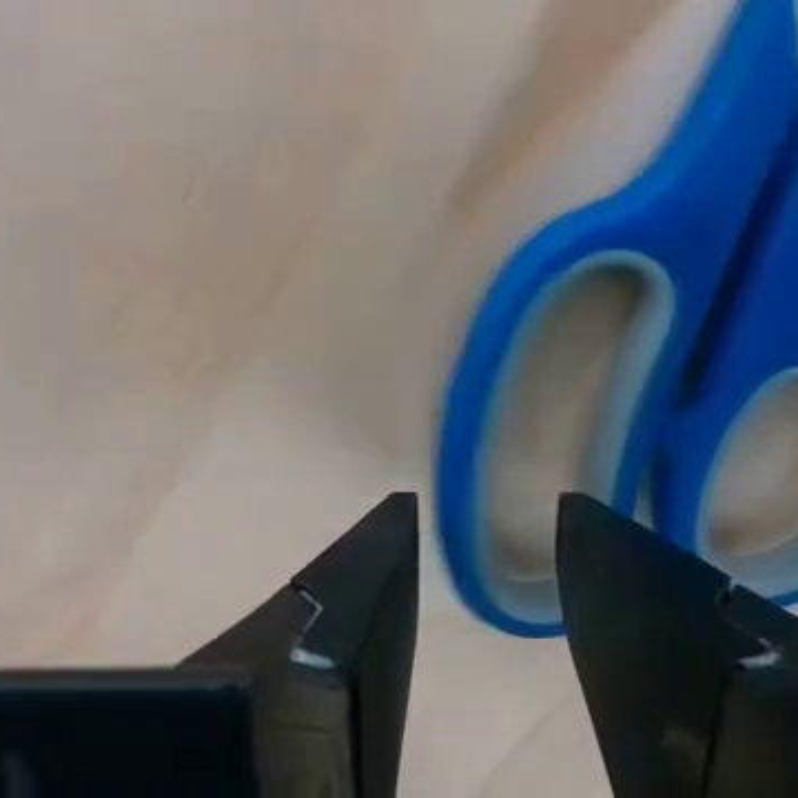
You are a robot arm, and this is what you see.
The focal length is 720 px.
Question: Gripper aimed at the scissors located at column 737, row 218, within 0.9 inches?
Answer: No

